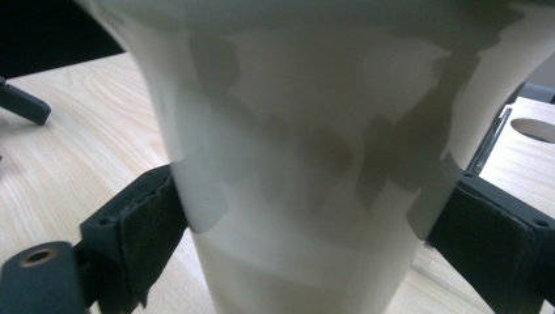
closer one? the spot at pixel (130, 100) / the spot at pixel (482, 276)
The spot at pixel (482, 276)
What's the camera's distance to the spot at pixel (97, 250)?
~62 mm
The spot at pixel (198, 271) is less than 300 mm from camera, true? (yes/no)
Yes
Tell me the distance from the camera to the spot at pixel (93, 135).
~273 mm
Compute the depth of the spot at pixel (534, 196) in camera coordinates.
~210 mm
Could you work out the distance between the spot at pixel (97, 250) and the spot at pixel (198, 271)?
~109 mm
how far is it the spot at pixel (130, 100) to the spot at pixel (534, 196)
~398 mm
